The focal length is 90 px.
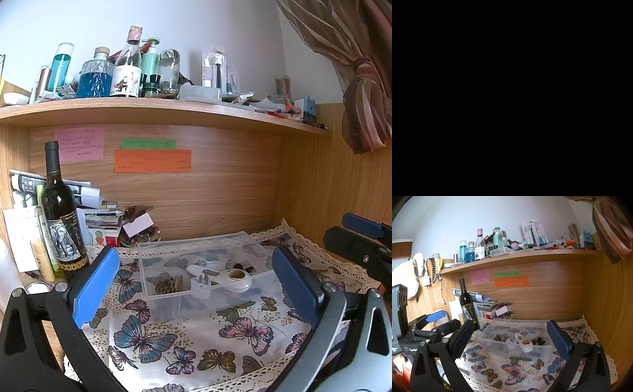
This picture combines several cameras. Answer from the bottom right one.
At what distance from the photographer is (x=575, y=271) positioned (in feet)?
1.28

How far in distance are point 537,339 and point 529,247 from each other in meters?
0.34

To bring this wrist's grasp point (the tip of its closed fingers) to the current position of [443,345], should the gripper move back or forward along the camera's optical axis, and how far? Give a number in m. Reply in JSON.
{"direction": "back", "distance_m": 0.079}

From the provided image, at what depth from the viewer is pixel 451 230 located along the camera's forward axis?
54.9cm

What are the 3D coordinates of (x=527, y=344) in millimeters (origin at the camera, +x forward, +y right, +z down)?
(242, 52, 144)

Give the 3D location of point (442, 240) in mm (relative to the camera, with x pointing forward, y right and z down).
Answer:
(580, -633, -517)

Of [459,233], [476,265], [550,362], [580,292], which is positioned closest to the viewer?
[550,362]

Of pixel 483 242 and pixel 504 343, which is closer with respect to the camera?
pixel 504 343

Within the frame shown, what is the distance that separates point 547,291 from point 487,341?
37.9cm

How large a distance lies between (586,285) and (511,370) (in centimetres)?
47.7

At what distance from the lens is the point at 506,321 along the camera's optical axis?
0.44m

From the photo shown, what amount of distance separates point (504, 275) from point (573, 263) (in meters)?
0.40

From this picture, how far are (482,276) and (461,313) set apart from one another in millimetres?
260

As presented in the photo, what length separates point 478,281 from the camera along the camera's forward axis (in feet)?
1.90

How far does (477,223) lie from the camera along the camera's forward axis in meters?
0.48

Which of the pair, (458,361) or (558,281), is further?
(558,281)

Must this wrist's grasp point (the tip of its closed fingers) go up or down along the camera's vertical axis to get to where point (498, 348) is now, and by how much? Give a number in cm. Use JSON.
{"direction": "down", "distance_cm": 14.6}

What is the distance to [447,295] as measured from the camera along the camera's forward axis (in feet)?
1.57

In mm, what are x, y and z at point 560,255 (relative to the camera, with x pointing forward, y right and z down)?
(266, 174, -138)

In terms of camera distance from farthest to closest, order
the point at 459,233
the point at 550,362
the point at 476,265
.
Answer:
1. the point at 459,233
2. the point at 476,265
3. the point at 550,362

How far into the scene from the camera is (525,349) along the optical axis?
0.25 metres

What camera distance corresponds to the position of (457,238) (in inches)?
21.76

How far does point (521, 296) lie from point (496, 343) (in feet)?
1.02

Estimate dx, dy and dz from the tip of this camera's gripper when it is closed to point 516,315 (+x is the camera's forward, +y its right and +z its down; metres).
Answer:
(0.427, 0.040, 0.084)

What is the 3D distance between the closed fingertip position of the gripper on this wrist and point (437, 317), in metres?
0.19

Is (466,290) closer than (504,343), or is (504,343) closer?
(504,343)

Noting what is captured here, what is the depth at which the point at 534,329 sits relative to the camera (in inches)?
16.91
